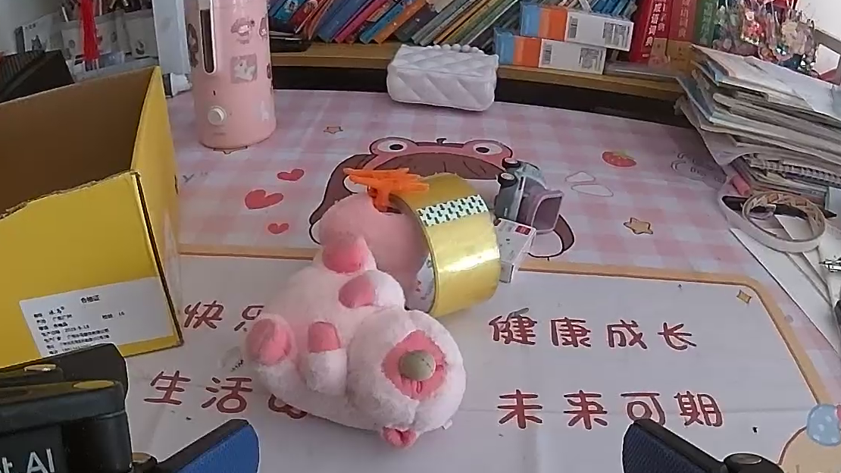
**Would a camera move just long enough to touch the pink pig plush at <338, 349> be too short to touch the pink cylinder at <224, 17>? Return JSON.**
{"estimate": "yes"}

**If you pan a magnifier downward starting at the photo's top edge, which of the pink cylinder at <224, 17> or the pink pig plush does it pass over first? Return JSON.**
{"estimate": "the pink cylinder"}

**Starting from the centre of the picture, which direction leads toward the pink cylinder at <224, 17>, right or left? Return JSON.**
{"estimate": "left"}

